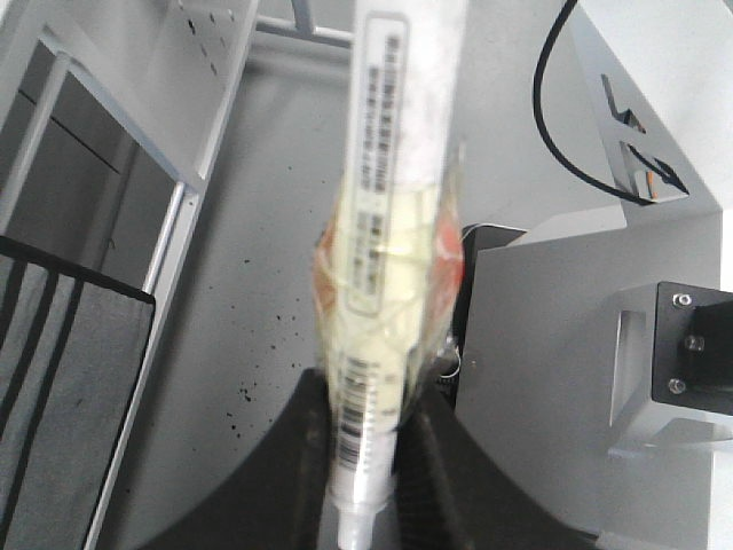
Query: If I'm looking through this camera, how far away is the taped marker pen near (x=391, y=229)? Tell me briefly.
Result: The taped marker pen near (x=391, y=229) sits about 0.081 m away.
